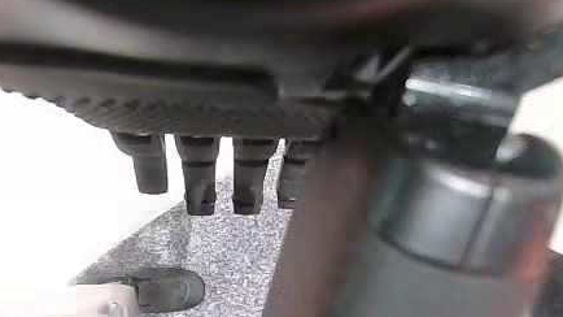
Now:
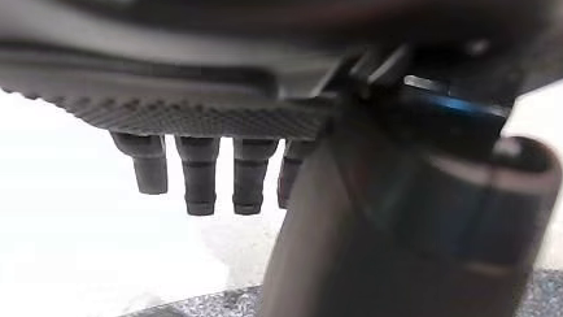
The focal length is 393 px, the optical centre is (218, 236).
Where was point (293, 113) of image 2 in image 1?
on the gripper
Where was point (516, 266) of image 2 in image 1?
on the gripper
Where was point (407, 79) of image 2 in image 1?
on the gripper
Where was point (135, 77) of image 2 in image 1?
on the gripper
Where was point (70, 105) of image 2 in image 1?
on the gripper
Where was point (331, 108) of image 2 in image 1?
on the gripper
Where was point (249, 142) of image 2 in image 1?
on the gripper
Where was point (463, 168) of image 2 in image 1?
on the gripper
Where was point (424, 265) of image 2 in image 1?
on the gripper
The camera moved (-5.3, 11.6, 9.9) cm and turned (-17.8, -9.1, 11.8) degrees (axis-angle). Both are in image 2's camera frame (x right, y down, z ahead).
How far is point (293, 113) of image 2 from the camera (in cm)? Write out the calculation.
Same point in image 1: it moves with the camera, so can't triangulate
Estimated depth ~ 6.7 cm
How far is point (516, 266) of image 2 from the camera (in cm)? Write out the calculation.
Same point in image 1: it moves with the camera, so can't triangulate
Estimated depth ~ 5.1 cm
